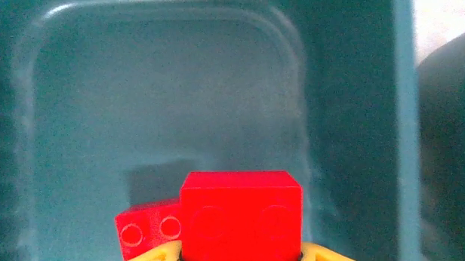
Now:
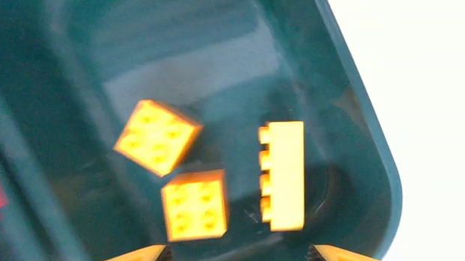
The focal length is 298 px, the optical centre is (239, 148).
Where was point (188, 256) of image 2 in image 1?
out of view
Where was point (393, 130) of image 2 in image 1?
out of view
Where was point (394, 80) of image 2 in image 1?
out of view
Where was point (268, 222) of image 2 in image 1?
out of view
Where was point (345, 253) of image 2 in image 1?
on the gripper
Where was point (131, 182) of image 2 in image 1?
out of view
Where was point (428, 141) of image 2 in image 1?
out of view
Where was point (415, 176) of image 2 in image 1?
out of view
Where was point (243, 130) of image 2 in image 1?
out of view
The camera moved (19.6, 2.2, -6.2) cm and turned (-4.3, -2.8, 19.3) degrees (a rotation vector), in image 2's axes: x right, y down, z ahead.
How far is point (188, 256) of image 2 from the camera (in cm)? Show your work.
Same point in image 1: out of view, so can't triangulate
Depth ≈ 21.2 cm
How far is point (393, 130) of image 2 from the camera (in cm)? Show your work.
Same point in image 1: out of view, so can't triangulate
Depth ≈ 20.6 cm
